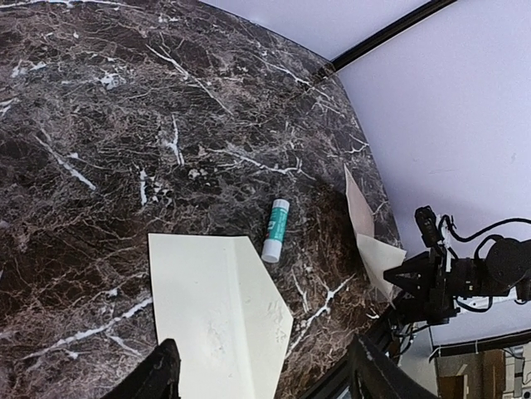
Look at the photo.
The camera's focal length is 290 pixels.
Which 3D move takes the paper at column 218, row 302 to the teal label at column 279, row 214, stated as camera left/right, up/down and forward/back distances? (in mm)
72 mm right / 95 mm up / 87 mm forward.
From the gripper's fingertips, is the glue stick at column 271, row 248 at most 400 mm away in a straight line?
Yes.
